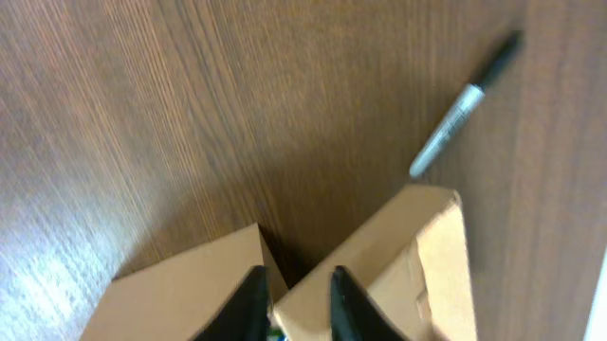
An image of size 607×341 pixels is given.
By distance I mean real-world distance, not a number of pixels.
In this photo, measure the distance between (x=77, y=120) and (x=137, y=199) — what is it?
68 millimetres

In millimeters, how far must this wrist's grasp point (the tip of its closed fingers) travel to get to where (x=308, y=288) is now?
80

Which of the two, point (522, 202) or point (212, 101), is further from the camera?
point (522, 202)

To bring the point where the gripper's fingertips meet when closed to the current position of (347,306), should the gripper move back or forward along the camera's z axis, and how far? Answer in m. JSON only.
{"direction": "back", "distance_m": 0.028}

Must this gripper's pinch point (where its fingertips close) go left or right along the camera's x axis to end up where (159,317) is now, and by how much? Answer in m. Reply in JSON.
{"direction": "left", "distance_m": 0.092}

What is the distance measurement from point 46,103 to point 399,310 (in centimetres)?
30.0

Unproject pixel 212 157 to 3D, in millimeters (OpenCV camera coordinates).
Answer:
(-70, -10, 236)

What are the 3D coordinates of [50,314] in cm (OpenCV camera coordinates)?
(-21.2, 11.9, 25.4)

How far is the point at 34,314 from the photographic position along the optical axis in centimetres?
25.1

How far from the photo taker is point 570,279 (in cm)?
38.6

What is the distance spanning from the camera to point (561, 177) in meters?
0.320

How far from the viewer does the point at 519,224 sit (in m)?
0.332

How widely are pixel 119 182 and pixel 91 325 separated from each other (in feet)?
0.325

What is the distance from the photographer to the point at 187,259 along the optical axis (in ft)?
0.815

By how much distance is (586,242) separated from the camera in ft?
1.201

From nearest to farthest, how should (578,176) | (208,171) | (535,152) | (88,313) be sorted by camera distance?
(208,171) → (88,313) → (535,152) → (578,176)

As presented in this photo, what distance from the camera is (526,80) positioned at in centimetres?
27.0

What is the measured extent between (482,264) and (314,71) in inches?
11.22

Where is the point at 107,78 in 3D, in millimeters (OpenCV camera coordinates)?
(-131, -62, 203)

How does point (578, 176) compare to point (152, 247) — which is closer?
point (152, 247)

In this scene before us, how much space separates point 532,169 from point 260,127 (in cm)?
27.5

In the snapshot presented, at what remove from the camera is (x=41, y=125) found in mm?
204

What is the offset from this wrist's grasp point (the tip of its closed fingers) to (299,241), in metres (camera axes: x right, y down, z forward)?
(-0.004, 0.029, 0.184)

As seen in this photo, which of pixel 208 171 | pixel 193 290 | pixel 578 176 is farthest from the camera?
pixel 578 176

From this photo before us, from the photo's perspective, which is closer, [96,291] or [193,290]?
[193,290]

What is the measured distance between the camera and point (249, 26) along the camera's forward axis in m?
0.209

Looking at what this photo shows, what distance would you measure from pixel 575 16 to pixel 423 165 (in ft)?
0.575
